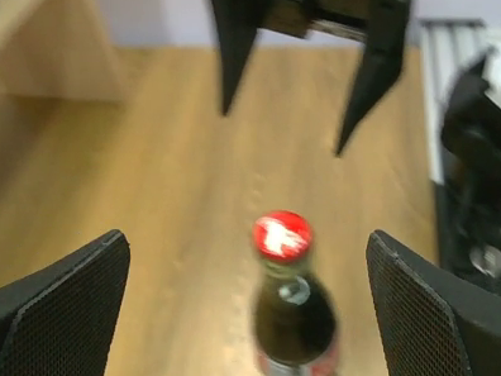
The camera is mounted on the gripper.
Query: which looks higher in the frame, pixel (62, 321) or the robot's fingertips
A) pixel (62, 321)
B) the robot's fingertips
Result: B)
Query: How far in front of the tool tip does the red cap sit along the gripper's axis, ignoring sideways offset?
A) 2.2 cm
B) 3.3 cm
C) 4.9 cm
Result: C)
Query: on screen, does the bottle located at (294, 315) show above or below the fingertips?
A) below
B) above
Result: A)
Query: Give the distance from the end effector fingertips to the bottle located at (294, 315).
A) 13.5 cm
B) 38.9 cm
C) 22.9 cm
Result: A)
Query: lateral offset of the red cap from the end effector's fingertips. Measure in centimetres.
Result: right by 1.5 cm
